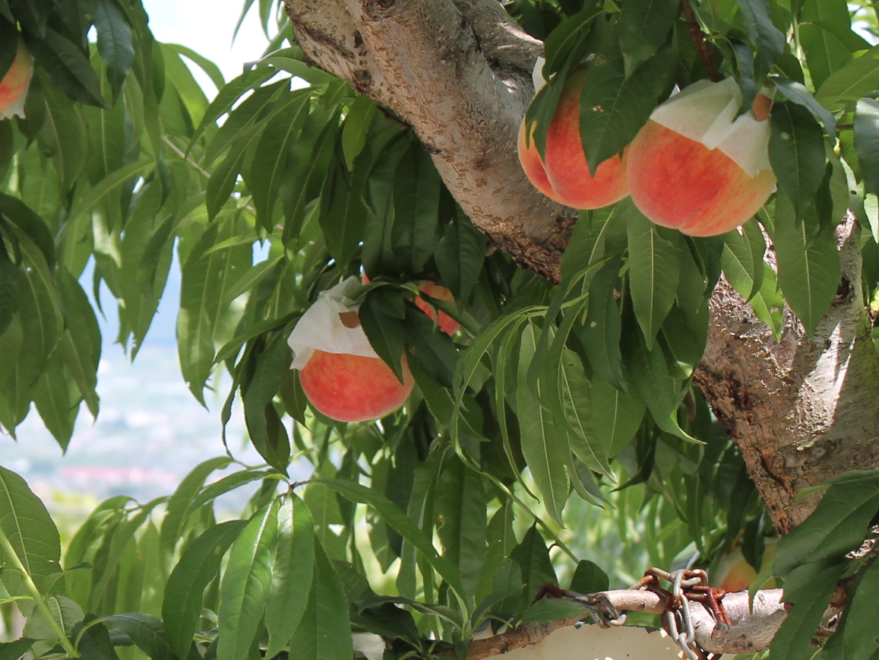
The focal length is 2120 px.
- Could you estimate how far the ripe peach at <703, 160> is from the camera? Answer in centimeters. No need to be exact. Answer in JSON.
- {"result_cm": 108}
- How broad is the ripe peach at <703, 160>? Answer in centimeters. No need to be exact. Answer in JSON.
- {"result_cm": 8}
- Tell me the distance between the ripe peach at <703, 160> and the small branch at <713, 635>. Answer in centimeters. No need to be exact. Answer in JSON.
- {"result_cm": 35}
